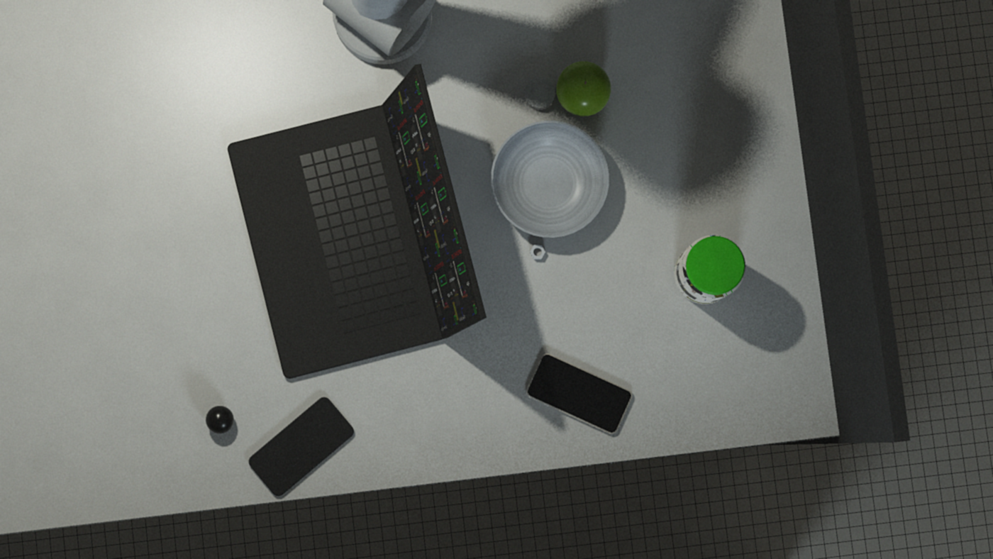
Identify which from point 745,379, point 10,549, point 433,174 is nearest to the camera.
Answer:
point 433,174

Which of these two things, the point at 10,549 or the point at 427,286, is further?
the point at 10,549

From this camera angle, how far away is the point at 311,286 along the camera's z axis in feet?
8.46

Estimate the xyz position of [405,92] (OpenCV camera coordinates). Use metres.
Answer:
(-0.125, -0.256, 2.476)

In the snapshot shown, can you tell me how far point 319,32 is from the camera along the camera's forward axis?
2.63 metres

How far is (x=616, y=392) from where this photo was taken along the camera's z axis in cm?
257.6

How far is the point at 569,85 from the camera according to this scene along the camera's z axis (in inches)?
100.68

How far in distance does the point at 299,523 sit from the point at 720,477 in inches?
32.18

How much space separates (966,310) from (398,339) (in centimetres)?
143.7

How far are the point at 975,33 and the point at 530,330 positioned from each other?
4.802 feet

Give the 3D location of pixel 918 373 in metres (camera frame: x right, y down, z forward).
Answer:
(0.824, 0.183, 3.531)

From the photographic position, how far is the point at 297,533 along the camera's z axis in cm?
348.3

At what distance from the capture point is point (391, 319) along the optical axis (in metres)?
2.58

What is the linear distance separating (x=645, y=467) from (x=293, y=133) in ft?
4.00

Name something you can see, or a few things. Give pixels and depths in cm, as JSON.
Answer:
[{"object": "ball", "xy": [219, 419], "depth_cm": 253.3}, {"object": "laptop", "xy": [357, 233], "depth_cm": 258.7}]

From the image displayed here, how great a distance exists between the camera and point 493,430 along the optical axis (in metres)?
2.58

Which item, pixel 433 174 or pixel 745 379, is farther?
pixel 745 379

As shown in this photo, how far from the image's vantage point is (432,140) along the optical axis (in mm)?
2404
